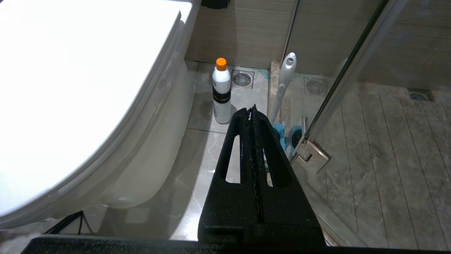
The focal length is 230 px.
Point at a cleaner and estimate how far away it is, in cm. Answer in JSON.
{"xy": [222, 92], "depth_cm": 74.7}
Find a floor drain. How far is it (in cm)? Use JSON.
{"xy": [242, 78], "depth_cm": 103.1}
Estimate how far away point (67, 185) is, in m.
0.331
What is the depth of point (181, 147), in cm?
83.9
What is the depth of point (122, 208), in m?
0.728
